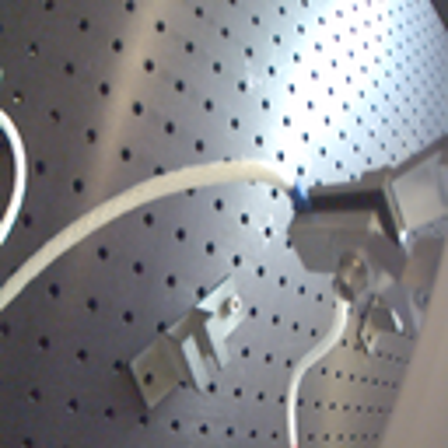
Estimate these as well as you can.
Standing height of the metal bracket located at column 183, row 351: 1 in
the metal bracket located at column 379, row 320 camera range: 15 in
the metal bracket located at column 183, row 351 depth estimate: 9 in
